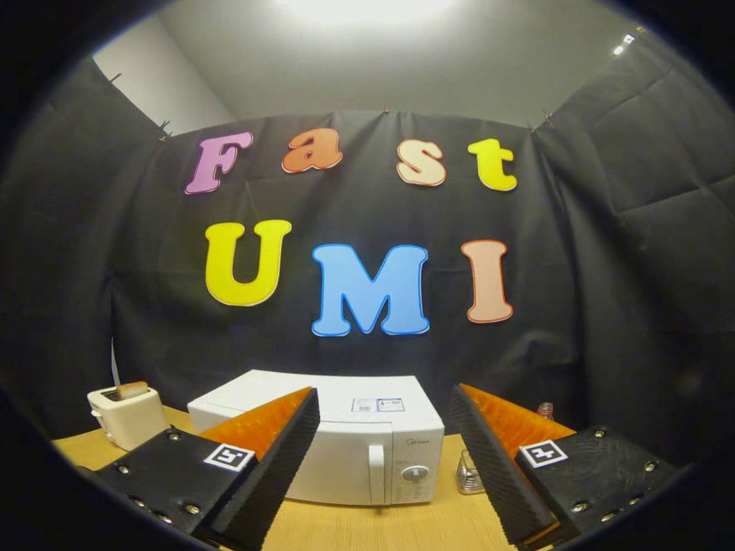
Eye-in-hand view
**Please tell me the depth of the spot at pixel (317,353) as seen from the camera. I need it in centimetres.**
77 centimetres

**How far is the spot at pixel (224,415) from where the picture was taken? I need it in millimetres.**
316 millimetres

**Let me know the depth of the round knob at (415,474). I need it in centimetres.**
29 centimetres

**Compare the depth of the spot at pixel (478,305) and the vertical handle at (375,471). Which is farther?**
The spot at pixel (478,305)

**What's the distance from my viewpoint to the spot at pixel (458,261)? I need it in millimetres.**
817 millimetres

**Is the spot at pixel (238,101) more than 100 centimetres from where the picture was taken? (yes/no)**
Yes

